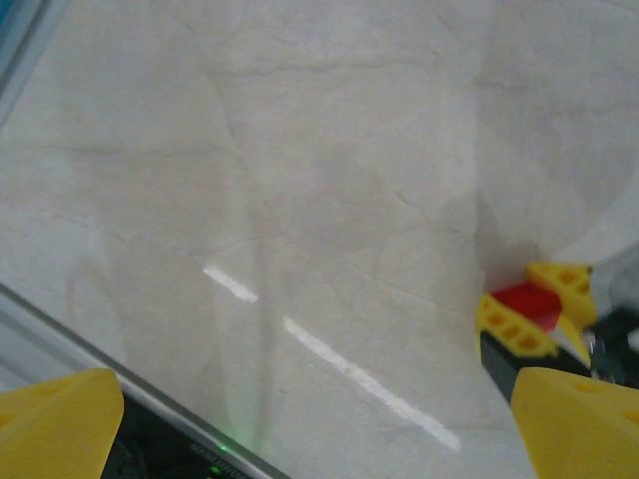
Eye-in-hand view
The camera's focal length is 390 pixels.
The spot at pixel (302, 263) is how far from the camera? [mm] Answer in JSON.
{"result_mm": 259}
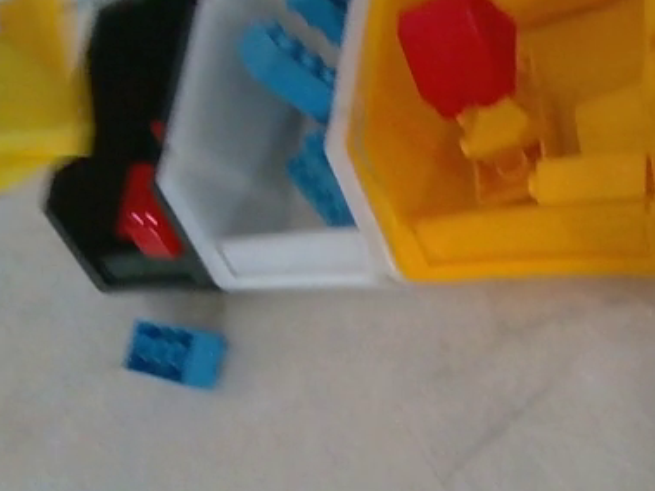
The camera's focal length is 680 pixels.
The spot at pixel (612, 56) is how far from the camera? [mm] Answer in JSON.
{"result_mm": 283}
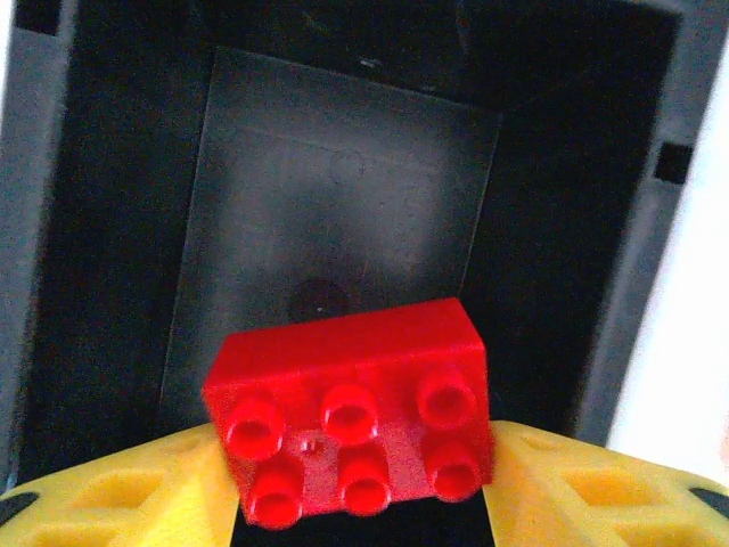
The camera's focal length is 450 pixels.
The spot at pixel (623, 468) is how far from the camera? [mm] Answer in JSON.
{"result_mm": 69}
